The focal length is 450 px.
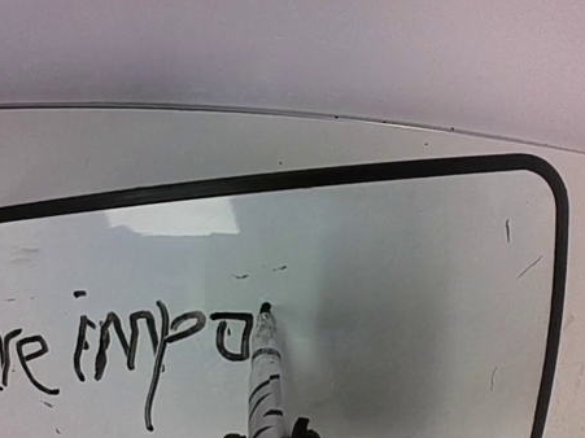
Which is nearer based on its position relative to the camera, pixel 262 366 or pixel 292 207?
pixel 262 366

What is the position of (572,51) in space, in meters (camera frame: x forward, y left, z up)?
(0.443, -0.339, 0.203)

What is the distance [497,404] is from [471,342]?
33mm

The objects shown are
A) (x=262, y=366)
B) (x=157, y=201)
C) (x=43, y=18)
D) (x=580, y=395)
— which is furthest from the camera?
(x=43, y=18)

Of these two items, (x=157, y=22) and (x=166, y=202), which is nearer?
(x=166, y=202)

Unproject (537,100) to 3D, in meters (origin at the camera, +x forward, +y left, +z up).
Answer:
(0.502, -0.314, 0.152)

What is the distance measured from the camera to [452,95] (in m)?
0.535

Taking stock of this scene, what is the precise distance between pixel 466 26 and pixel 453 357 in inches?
17.47

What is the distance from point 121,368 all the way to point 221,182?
0.079 m

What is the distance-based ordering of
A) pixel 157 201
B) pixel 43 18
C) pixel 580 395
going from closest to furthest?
pixel 157 201
pixel 580 395
pixel 43 18

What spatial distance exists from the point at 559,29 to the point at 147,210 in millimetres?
514

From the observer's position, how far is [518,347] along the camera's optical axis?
0.501 feet

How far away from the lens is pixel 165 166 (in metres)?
0.499

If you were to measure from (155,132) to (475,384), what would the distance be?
0.503m

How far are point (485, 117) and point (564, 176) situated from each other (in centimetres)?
13.7

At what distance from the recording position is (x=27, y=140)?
1.889ft

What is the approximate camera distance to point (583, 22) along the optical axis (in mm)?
415

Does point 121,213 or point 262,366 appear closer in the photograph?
point 262,366

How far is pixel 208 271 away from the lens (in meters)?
0.146

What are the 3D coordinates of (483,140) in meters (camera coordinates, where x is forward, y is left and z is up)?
(0.508, -0.233, 0.096)

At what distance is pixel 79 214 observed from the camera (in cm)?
14.1

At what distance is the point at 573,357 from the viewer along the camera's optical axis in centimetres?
29.3

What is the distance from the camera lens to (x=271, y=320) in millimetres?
149
